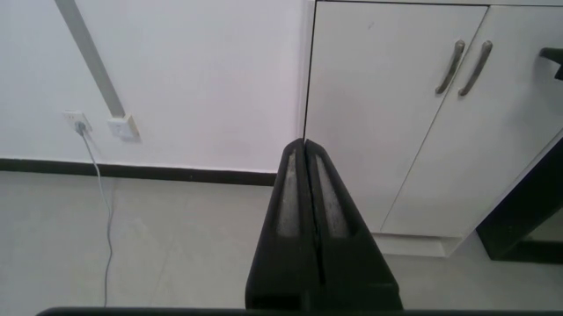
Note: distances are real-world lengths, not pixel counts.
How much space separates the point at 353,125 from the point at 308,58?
153mm

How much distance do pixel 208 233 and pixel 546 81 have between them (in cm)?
84.6

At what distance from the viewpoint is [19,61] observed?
2.389 ft

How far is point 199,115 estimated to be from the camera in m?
0.815

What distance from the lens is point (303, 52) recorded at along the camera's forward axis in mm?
401

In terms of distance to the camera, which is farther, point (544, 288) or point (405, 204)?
point (544, 288)

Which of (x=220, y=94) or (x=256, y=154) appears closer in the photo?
(x=220, y=94)

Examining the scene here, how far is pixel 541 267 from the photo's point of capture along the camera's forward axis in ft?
2.760

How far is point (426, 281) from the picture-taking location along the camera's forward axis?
0.807 metres

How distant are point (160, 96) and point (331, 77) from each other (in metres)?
0.533

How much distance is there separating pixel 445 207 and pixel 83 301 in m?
0.935

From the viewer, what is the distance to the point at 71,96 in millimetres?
794

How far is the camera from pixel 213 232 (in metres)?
0.890

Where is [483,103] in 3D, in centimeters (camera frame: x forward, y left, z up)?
(46.0, -32.8, 9.7)

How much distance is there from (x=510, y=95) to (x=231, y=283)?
74.5 centimetres

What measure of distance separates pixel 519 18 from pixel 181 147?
83.6 centimetres

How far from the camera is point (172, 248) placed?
85.3 centimetres

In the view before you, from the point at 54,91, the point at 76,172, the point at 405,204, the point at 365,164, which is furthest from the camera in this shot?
the point at 76,172

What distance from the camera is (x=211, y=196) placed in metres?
0.977

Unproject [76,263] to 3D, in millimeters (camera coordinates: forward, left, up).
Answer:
(822, 584, -290)

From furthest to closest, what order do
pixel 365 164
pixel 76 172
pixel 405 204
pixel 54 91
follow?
1. pixel 76 172
2. pixel 54 91
3. pixel 405 204
4. pixel 365 164

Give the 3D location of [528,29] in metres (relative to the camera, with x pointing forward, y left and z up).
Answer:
(0.376, -0.328, 0.178)

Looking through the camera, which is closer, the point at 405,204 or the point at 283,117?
the point at 405,204
